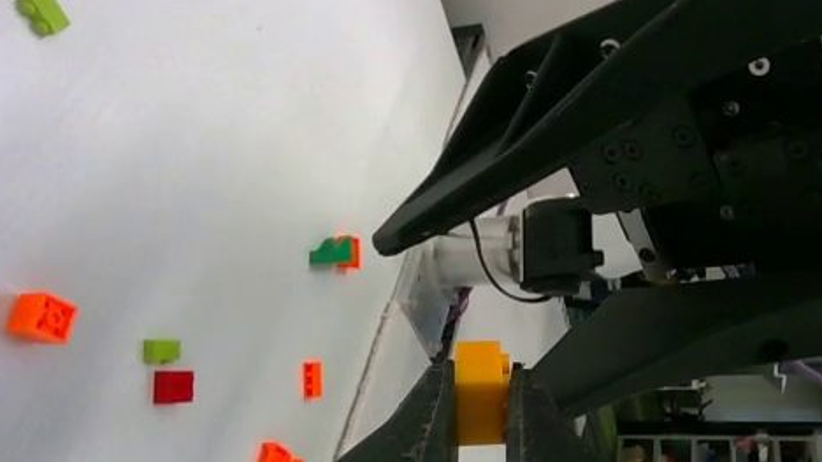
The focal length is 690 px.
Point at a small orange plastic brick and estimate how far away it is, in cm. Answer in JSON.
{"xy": [43, 317], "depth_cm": 26.2}
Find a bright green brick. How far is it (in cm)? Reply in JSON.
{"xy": [39, 6], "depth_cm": 27.3}
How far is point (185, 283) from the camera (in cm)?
35.0
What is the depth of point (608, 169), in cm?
21.5
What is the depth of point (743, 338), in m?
0.19
